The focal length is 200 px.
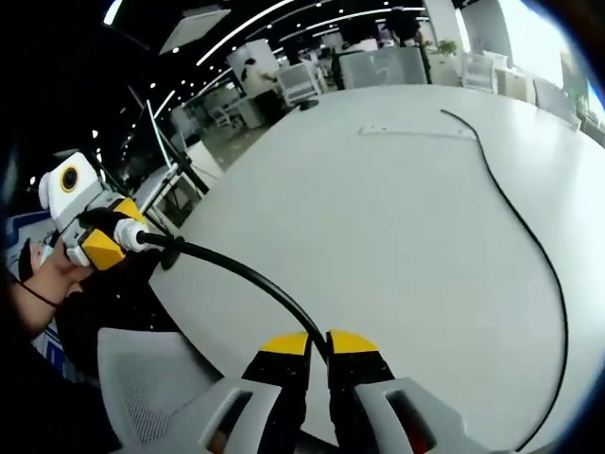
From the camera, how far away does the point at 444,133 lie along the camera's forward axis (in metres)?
0.348

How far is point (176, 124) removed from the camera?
11.500 feet

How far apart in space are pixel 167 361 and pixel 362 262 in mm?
342

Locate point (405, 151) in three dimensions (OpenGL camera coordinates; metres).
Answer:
(0.192, 0.170, -0.352)

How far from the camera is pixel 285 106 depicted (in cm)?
285.0

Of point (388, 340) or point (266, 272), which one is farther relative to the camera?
point (266, 272)

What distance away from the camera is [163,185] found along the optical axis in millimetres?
449

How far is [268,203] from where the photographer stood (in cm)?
40.2

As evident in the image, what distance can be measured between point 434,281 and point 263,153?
0.595 metres

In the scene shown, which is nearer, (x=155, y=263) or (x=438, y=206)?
(x=438, y=206)

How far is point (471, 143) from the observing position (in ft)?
0.981

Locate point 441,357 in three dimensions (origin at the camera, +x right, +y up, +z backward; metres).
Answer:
(0.130, -0.122, -0.139)

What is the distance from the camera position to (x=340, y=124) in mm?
540

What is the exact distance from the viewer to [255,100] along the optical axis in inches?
109.62

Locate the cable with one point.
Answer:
[249, 274]

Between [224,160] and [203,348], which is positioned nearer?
[203,348]

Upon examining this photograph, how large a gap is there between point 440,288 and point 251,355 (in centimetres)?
24.1

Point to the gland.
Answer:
(133, 237)

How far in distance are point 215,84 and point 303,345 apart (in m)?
6.134
